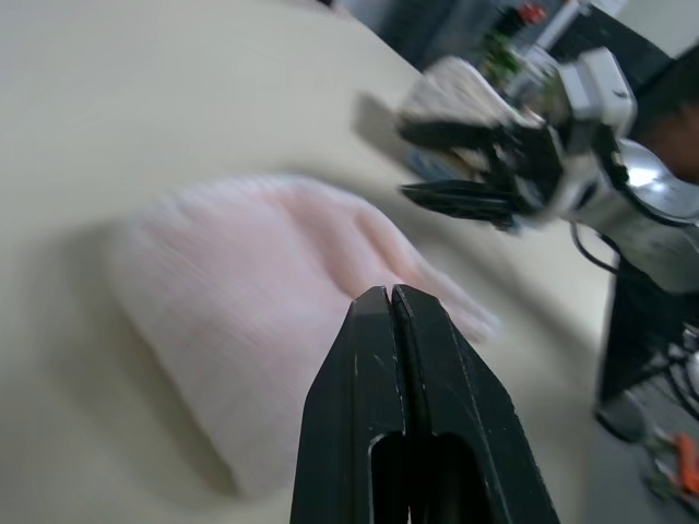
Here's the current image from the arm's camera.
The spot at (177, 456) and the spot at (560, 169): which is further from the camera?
That's the spot at (560, 169).

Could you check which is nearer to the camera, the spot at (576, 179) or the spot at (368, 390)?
I'd say the spot at (368, 390).

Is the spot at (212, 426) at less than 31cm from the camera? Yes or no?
Yes.

